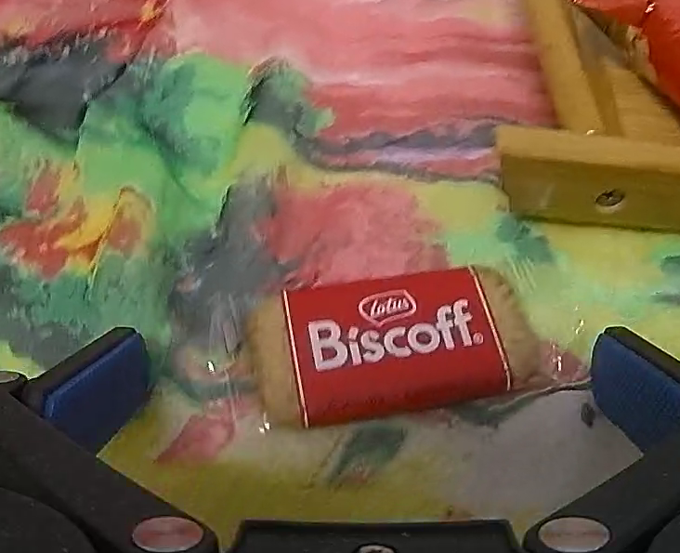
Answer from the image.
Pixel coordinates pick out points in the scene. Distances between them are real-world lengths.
- straight-line distance the spot at pixel (9, 124) to the spot at pixel (168, 242): 83 millimeters
- straight-line distance the spot at pixel (167, 73) to the spot at pixel (227, 314): 105 millimeters
- straight-line distance the spot at pixel (30, 321) to the spot at pixel (101, 151): 58 millimeters
- the spot at pixel (227, 314) depth from viewpoint: 169 millimeters
- the spot at pixel (101, 151) z-depth: 196 millimeters
- closer: the spot at pixel (30, 321) or the spot at pixel (9, 124): The spot at pixel (30, 321)
- the spot at pixel (168, 242) distance from lens: 178 millimeters
